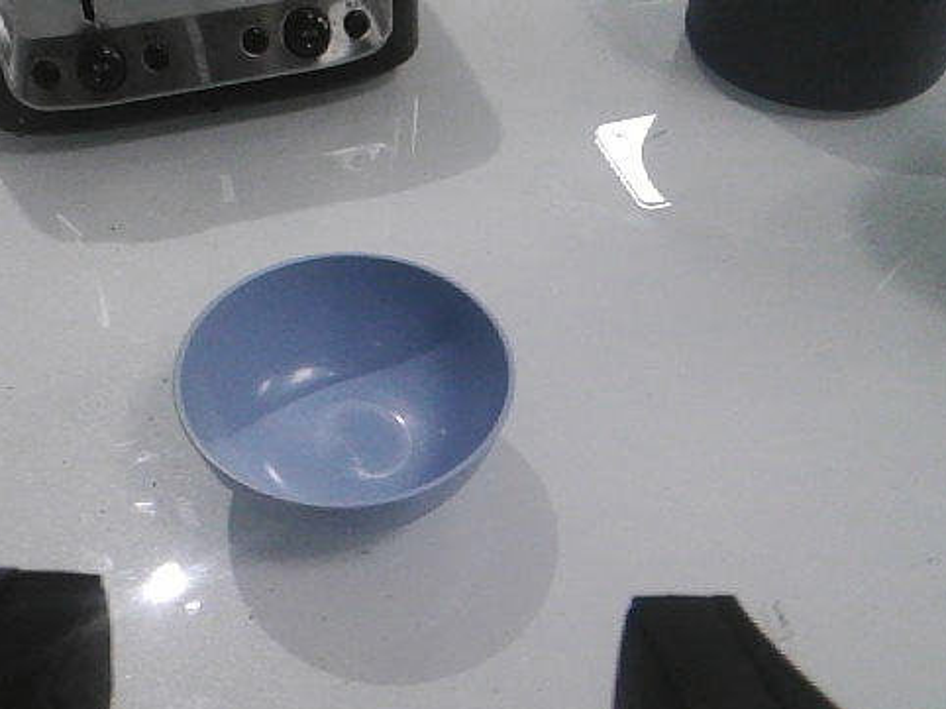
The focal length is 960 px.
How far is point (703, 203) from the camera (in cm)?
52.2
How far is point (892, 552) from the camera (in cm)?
38.3
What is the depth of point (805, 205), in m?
0.520
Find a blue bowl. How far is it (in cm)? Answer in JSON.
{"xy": [344, 381], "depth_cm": 43.5}
